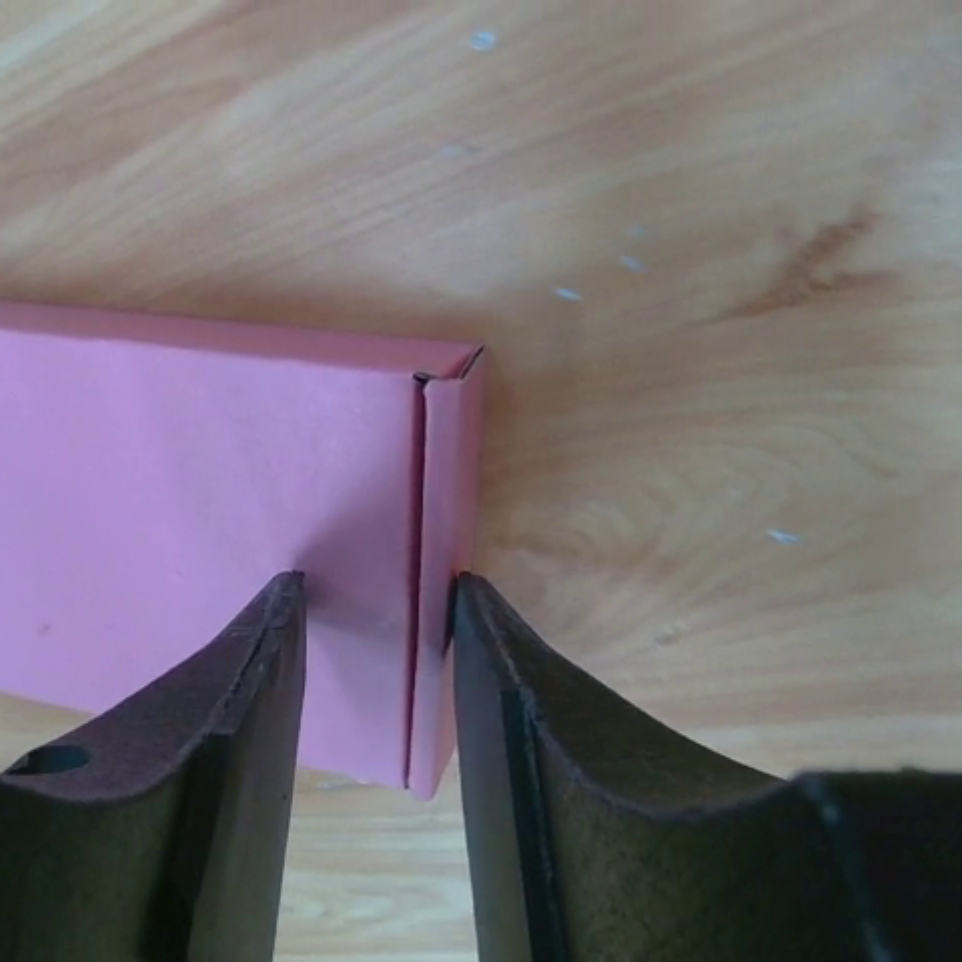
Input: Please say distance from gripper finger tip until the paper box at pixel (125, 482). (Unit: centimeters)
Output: 4.9 centimetres.
